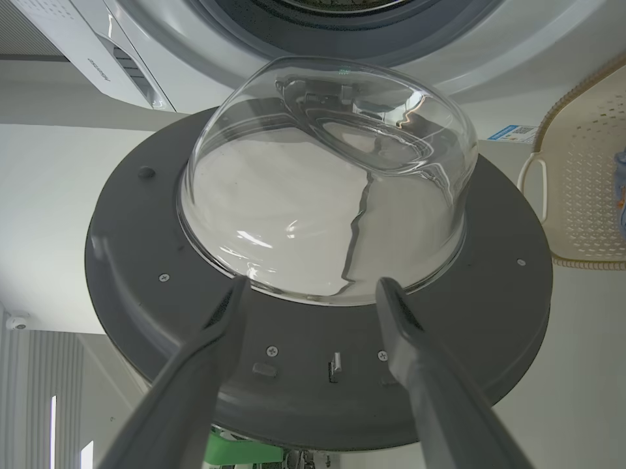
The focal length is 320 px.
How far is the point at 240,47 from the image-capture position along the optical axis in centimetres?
39.4

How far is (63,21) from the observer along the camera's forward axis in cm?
35.4

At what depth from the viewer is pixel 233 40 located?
1.252 ft

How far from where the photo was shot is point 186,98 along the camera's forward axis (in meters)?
0.496

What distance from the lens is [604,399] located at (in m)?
0.456

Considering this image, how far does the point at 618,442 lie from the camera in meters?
0.427

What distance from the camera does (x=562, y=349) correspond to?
21.25 inches

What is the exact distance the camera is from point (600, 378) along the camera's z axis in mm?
465
